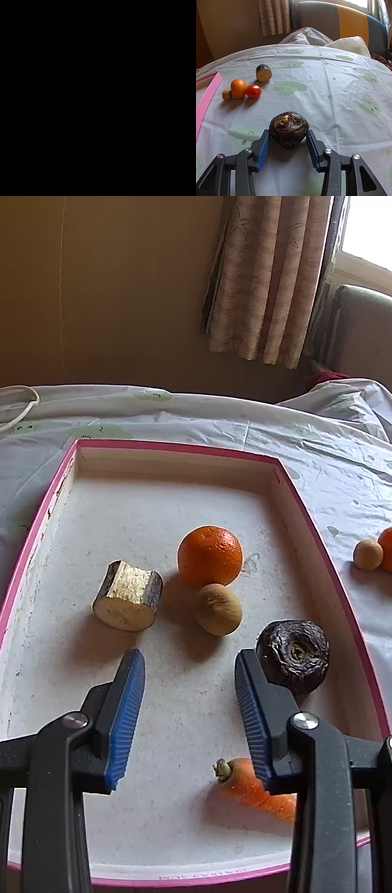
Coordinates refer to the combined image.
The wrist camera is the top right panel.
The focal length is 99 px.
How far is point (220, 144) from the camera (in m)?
0.12
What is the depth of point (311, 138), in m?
0.10
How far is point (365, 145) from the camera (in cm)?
10.3
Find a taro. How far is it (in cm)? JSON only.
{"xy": [289, 130], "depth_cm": 10.5}
